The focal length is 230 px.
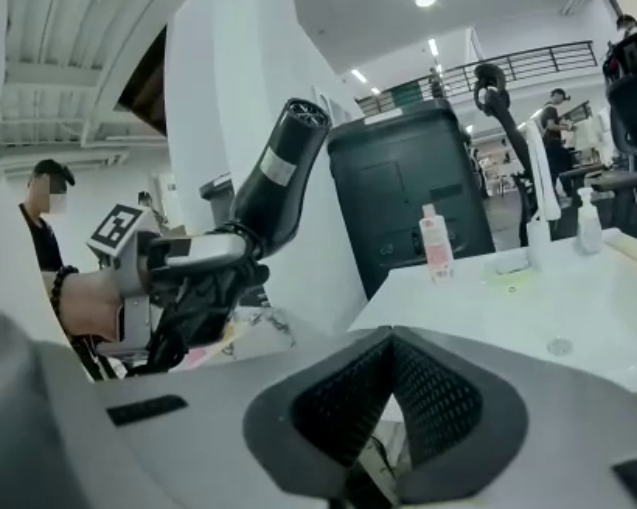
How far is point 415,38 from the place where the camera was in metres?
4.182

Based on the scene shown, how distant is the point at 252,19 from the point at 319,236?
2.445 feet

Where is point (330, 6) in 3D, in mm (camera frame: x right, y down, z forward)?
(-177, -5373, 3581)

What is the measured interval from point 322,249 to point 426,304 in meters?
0.362

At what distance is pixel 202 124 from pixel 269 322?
1517mm

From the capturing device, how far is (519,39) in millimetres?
2917

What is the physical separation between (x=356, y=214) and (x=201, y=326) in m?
0.727

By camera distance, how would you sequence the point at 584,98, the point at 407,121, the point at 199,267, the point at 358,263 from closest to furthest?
the point at 199,267 → the point at 407,121 → the point at 358,263 → the point at 584,98

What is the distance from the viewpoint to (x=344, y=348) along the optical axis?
9.2cm

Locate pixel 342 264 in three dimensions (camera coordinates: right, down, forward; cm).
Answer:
(8.2, 3.6, 83.0)

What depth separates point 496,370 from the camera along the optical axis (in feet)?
0.196

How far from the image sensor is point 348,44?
4.778 meters

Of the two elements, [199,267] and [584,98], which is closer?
[199,267]

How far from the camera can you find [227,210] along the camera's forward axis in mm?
1244

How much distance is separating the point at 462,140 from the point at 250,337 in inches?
38.41

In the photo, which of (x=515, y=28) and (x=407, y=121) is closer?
(x=407, y=121)

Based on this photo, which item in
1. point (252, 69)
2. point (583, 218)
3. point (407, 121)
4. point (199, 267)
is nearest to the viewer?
point (199, 267)

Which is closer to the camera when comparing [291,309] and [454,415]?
[454,415]

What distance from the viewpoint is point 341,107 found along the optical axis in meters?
2.734

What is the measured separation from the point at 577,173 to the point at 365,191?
3.635ft

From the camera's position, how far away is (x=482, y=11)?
2808 mm

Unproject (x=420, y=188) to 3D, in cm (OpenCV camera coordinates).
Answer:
(35.4, -23.2, 75.1)

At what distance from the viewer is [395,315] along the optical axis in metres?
0.517
